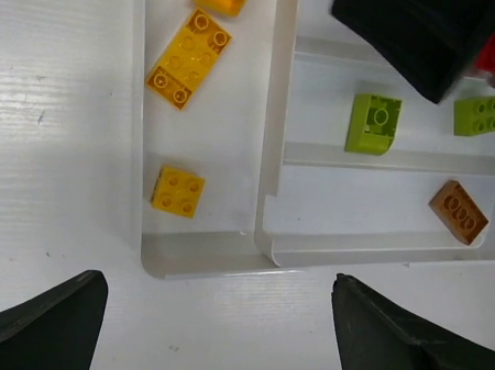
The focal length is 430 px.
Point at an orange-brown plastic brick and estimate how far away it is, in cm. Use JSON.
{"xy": [452, 204], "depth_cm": 41.3}
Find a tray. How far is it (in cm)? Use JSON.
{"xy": [290, 201], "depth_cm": 36.6}
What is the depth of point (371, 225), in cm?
39.9
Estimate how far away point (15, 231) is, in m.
0.31
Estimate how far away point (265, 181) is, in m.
0.34
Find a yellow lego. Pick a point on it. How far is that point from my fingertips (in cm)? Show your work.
Where the fingertips would meet: at (213, 281), depth ≈ 14.9 cm
Yellow lego: at (180, 70), depth ≈ 29.3 cm
Ahead = object depth − fingertip depth = 29.3 − 14.9 = 14.4 cm
Right of the fingertips ≈ -2.8 cm
Down from the fingertips ≈ -12.8 cm
Distance = √(ahead² + right² + down²) = √(14.4² + (-2.8)² + (-12.8)²) = 19.5 cm
